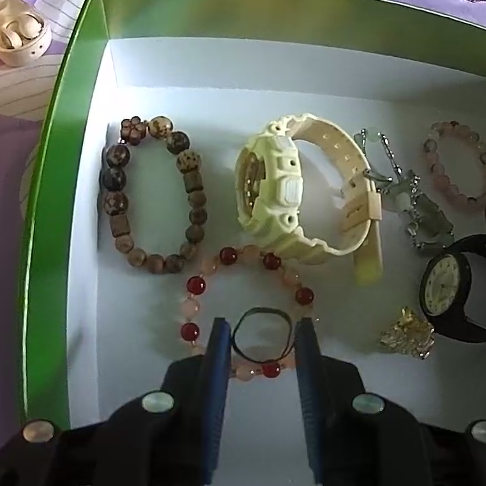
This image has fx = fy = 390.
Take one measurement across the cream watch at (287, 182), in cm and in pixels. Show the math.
Physical span ≈ 6.6 cm
Endpoints: (236, 164), (380, 215)
Span in the image = √((380 - 236)² + (215 - 164)²) = 153 px
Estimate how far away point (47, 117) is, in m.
0.101
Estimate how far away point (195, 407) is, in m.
0.079
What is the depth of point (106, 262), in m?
0.159
